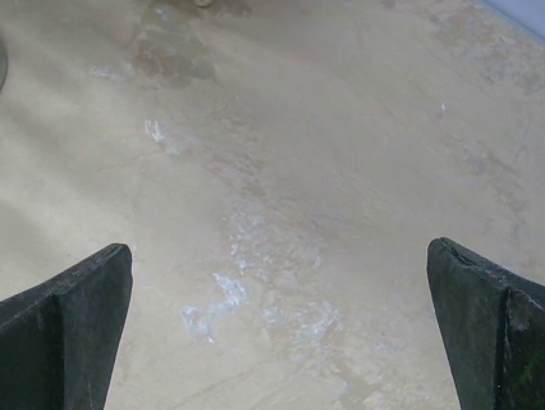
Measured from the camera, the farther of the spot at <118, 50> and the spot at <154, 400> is the spot at <118, 50>.
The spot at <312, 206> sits 17.9 inches from the camera.
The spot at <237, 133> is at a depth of 18.4 inches.
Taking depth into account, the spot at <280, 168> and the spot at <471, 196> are 7.3 inches apart.
